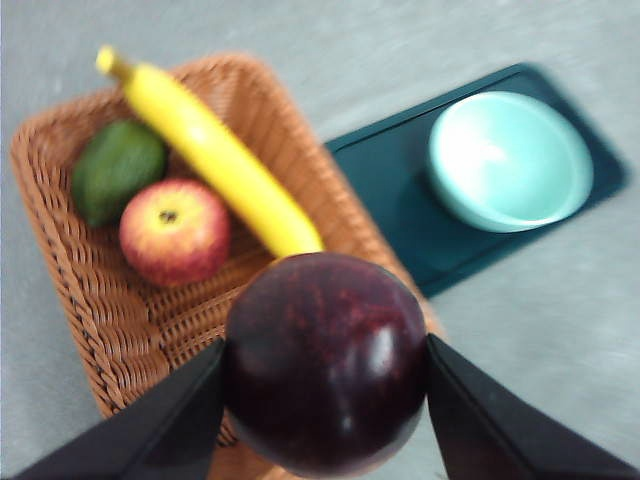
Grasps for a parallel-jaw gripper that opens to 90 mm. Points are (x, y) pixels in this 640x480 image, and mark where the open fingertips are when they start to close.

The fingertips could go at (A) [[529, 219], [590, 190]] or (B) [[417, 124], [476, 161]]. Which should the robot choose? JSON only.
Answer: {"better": "B", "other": "finger_hits_object"}

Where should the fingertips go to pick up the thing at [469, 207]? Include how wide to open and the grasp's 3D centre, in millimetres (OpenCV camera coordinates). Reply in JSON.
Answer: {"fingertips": [[402, 148], [474, 165]], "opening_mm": 64, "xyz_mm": [95, -72, 391]}

